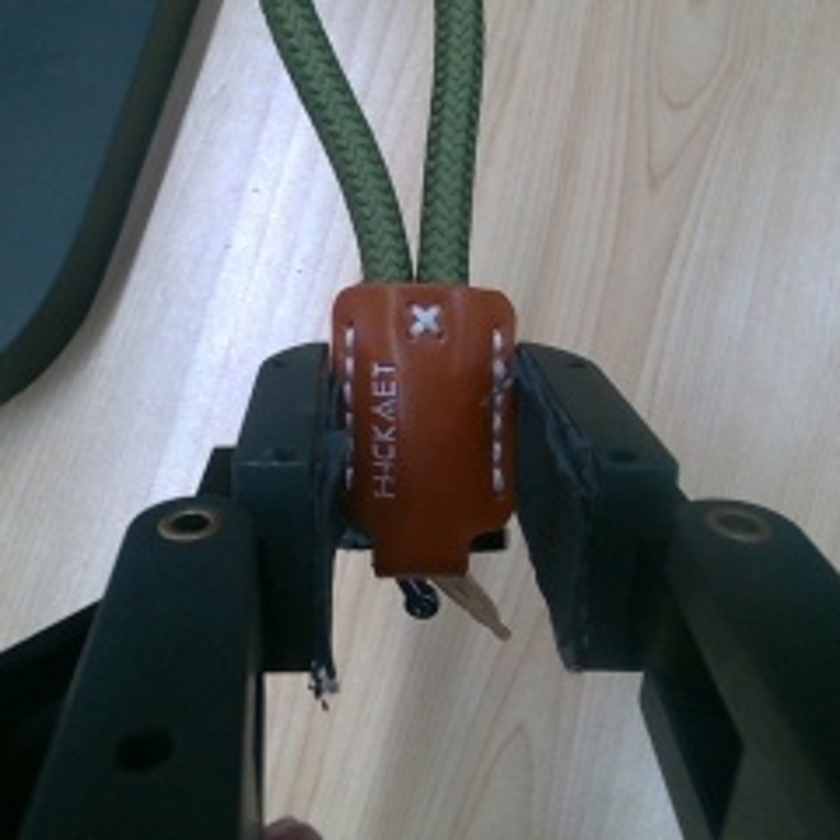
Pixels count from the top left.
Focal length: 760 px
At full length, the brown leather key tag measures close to 4 cm.
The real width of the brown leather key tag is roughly 2 cm.
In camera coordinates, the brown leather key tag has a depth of 9 cm.
